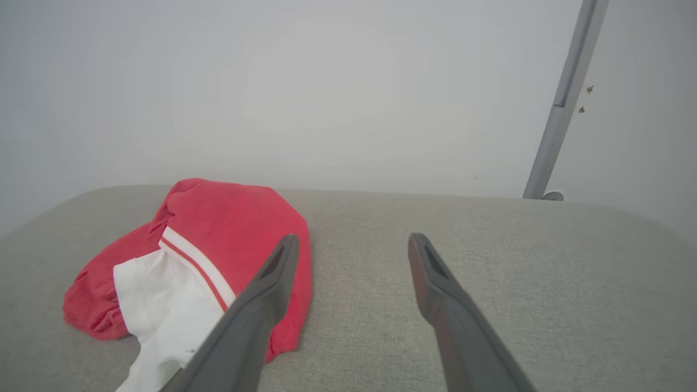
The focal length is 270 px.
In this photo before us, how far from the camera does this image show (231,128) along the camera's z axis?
0.601 metres

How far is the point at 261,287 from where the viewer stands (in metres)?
0.079

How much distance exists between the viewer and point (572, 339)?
21.4cm

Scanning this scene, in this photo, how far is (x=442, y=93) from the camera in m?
0.491

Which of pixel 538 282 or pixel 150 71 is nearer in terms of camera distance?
pixel 538 282

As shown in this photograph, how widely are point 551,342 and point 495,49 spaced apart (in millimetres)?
437

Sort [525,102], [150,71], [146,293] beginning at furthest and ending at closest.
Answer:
[150,71], [525,102], [146,293]

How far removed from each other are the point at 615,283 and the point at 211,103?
710 millimetres

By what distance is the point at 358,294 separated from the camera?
0.264 m

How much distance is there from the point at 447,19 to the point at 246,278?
0.480 metres

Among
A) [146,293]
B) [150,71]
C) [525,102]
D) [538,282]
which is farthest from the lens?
[150,71]

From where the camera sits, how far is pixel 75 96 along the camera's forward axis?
627mm

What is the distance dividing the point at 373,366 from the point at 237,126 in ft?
1.799

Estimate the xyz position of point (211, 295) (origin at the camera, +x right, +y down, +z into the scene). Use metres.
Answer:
(-0.111, 0.082, 0.217)

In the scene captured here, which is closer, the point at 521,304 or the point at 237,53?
the point at 521,304

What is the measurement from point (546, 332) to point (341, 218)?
250mm

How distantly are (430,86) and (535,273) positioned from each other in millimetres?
356

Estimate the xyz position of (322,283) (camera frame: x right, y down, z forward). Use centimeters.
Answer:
(-2.5, 9.2, 27.7)

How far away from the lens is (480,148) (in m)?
0.534

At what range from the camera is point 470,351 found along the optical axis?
6.3 cm

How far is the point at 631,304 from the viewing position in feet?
0.782

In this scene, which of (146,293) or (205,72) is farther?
(205,72)

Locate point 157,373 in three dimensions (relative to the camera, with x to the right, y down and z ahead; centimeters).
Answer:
(-14.6, 13.8, 19.9)
